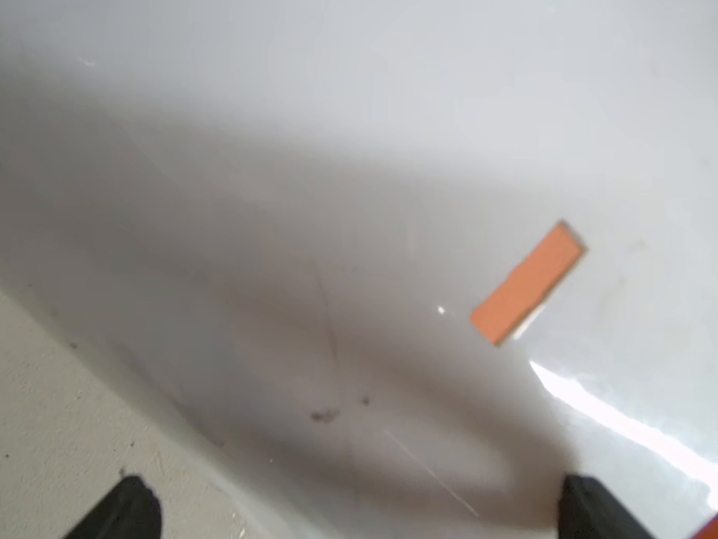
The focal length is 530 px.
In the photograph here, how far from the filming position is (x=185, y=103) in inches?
3.07

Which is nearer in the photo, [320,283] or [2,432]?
[320,283]

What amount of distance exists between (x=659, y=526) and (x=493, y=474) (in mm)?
33

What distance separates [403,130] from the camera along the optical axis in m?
0.081

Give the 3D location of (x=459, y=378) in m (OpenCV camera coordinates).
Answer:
(0.017, 0.017, 0.093)

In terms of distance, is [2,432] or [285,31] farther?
[2,432]

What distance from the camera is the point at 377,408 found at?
0.314ft

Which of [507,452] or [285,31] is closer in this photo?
[285,31]

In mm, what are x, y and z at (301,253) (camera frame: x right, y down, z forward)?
(-9, -3, 86)

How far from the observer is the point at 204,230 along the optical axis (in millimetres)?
85

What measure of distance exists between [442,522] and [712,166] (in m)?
0.079

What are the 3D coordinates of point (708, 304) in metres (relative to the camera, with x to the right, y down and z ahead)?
(0.064, 0.006, 0.096)

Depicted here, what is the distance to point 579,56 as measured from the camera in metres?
0.085

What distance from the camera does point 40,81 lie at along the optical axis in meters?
0.078

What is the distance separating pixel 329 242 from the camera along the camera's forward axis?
8.5cm

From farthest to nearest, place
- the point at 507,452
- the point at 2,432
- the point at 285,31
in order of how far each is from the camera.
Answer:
the point at 2,432 > the point at 507,452 > the point at 285,31

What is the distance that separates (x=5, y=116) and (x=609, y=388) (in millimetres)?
109

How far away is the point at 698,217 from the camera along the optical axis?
0.094 metres

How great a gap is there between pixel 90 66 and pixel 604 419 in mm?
101

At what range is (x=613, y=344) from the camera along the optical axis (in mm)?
94

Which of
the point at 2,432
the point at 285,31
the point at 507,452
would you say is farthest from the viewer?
the point at 2,432

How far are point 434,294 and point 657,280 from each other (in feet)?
0.135

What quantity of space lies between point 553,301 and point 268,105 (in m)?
0.056
